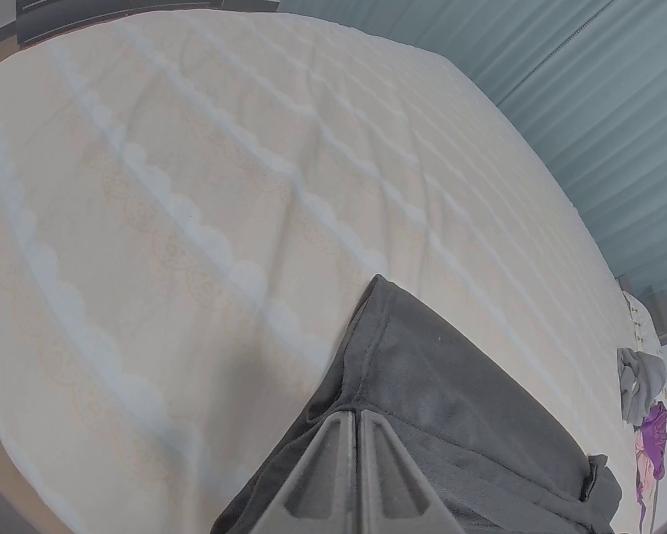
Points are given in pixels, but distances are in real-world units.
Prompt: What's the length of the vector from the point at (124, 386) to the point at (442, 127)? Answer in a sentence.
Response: From the point at (124, 386) to the point at (442, 127) it is 19.2 inches.

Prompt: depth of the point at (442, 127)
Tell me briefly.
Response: The depth of the point at (442, 127) is 15.1 inches.

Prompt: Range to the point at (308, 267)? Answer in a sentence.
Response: The estimated depth of the point at (308, 267) from the camera is 6.3 inches.

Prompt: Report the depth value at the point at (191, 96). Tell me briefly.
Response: The point at (191, 96) sits 7.2 inches from the camera.

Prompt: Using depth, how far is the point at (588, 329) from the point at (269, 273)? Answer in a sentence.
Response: Between the point at (588, 329) and the point at (269, 273), the distance is 23.1 inches.

